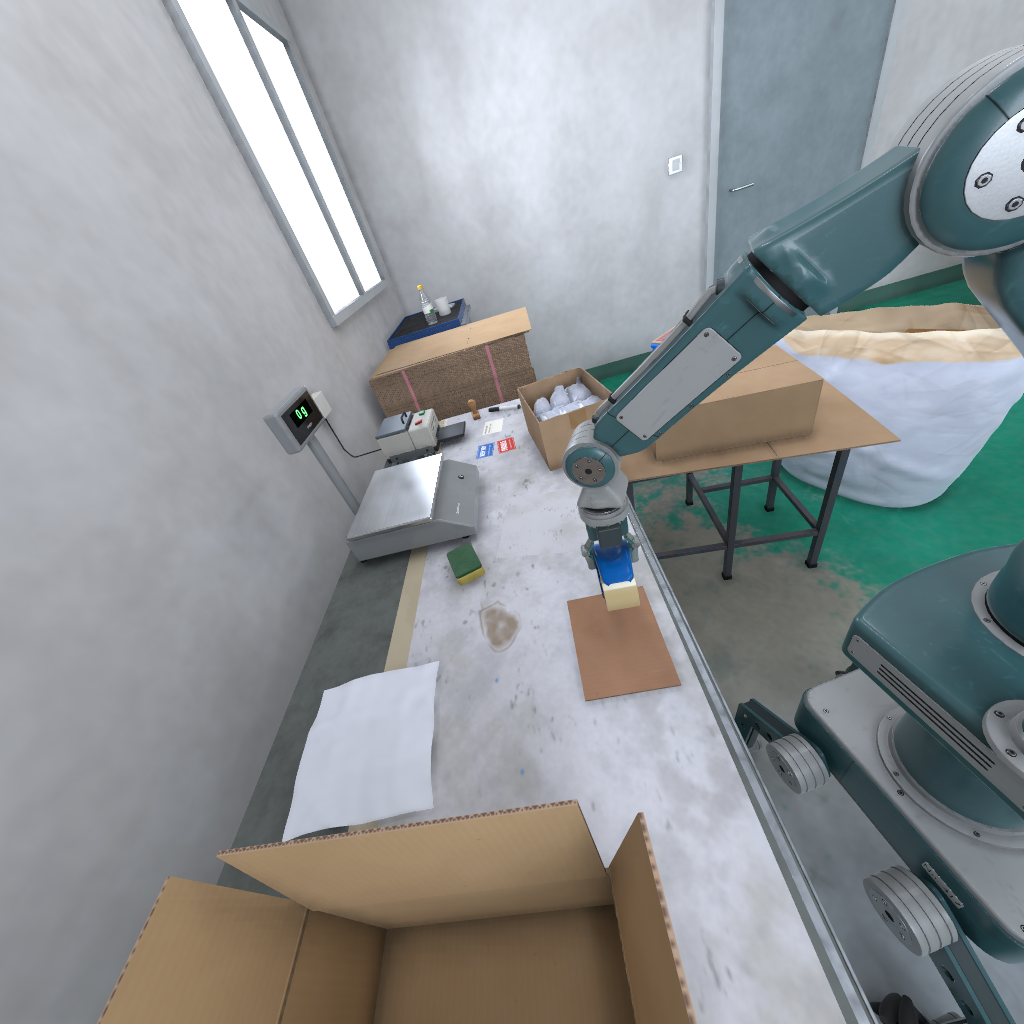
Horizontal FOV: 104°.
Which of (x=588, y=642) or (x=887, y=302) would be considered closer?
(x=588, y=642)

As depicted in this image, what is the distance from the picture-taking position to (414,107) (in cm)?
230.2

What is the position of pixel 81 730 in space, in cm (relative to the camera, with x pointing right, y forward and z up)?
(-66.8, 61.4, -33.9)

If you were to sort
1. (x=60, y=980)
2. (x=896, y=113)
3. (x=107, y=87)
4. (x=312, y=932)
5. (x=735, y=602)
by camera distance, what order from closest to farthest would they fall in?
(x=312, y=932) → (x=60, y=980) → (x=107, y=87) → (x=735, y=602) → (x=896, y=113)

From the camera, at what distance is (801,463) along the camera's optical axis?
5.802ft

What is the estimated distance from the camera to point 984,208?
239 millimetres

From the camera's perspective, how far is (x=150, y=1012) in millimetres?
266

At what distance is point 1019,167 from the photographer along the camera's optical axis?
22.5 cm

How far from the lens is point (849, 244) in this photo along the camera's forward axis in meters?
0.28

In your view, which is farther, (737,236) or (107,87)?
(737,236)

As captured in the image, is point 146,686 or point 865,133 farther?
point 865,133

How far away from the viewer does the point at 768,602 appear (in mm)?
1440

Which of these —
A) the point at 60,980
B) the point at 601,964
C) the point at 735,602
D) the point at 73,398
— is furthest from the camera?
the point at 735,602

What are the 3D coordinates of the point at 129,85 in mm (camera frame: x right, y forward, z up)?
(-961, 993, 1071)

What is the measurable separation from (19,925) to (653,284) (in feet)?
12.07

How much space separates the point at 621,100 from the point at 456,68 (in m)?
0.96

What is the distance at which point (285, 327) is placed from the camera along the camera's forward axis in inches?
55.44

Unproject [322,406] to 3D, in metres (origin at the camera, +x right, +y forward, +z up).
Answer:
(-0.699, 1.458, 0.389)

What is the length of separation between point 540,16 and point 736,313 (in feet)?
10.03

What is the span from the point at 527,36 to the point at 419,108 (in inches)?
26.97

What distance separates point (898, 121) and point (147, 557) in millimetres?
4306

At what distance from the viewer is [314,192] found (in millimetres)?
1886

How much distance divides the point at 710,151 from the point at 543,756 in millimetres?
3404
